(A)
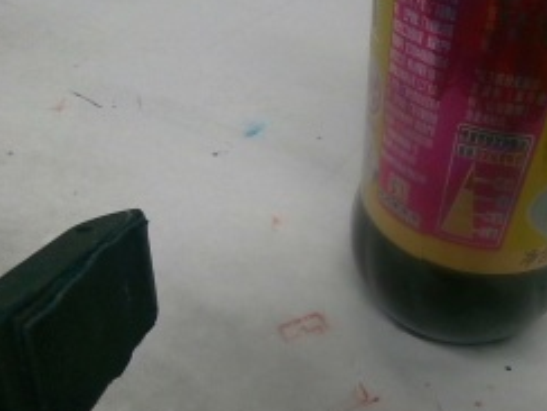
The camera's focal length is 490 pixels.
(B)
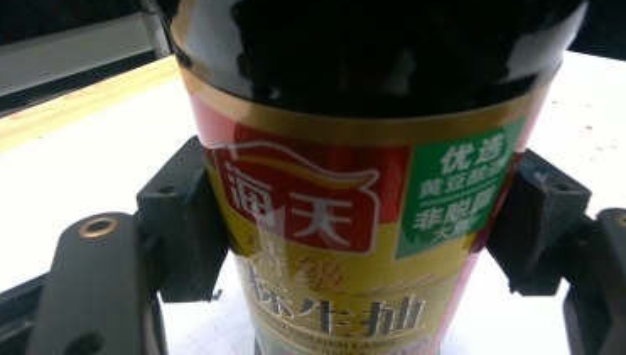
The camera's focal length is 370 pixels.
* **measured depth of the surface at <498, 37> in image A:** 3 inches
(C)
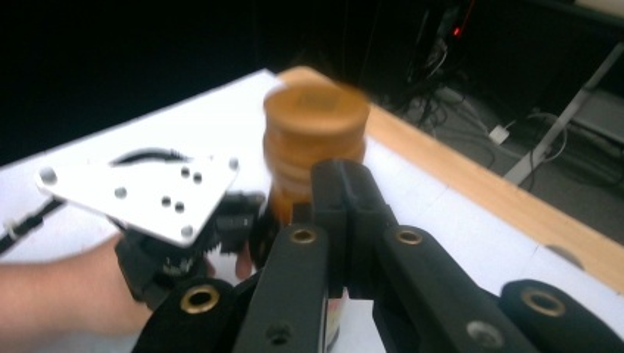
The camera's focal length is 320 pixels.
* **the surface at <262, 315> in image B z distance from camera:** 4 inches
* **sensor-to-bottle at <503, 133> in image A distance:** 3 inches
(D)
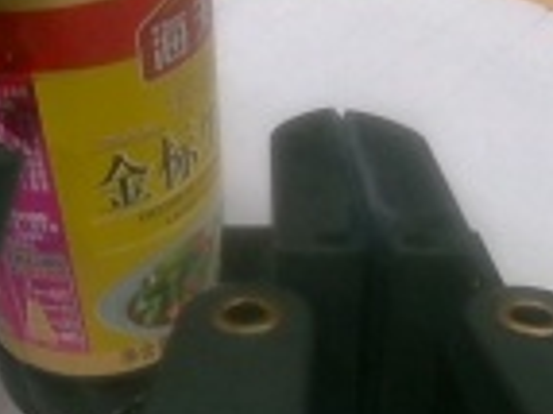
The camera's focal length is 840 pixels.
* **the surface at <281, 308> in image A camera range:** 6 inches
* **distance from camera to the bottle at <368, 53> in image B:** 2 inches
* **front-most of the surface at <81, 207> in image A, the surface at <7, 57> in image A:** the surface at <81, 207> in image A
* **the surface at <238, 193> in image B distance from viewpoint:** 3 inches
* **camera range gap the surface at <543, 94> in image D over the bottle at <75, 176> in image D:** 7 inches
